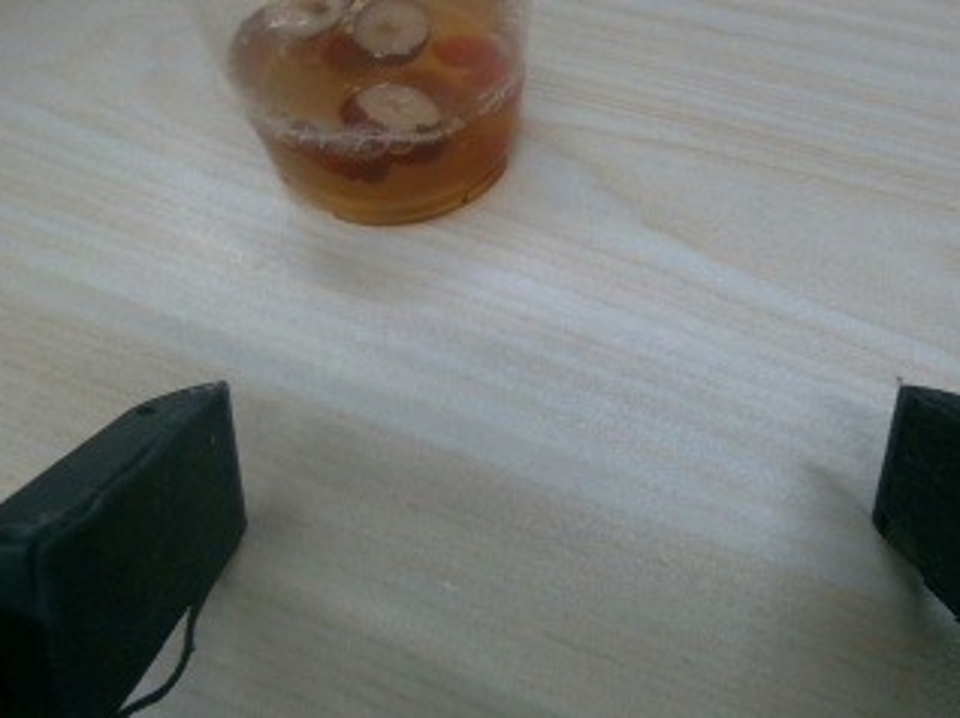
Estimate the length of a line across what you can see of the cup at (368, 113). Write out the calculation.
Actual size ≈ 4.6 cm
Edge pixels: (246, 113), (517, 113)
Apparent size = 517 - 246 = 271 px
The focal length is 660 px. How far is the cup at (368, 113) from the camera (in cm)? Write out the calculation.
Depth = focal length * actual size / apparent size = 660 * 4.6 / 271 = 11.2 cm
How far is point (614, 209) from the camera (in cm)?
12.3
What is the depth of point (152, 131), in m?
0.13
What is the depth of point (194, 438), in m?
0.07
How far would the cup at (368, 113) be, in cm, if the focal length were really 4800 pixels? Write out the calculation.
Depth = focal length * actual size / apparent size = 4800 * 4.6 / 271 = 81.5 cm
